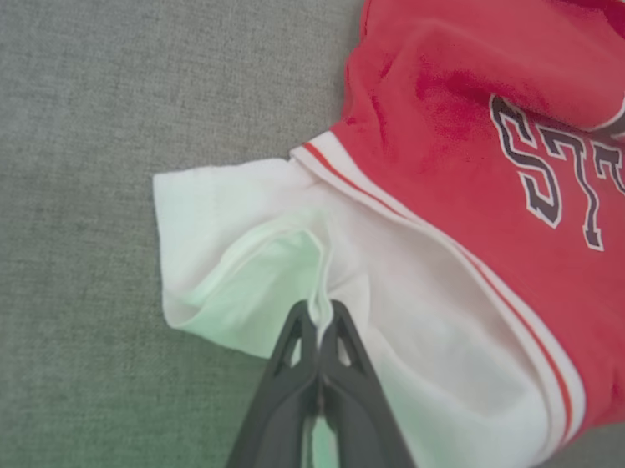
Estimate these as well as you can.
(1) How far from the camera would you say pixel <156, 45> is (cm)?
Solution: It's 15.3 centimetres away.
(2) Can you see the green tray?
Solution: No
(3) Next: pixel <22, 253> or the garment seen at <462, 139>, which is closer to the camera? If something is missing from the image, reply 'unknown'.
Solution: The closer one is pixel <22, 253>.
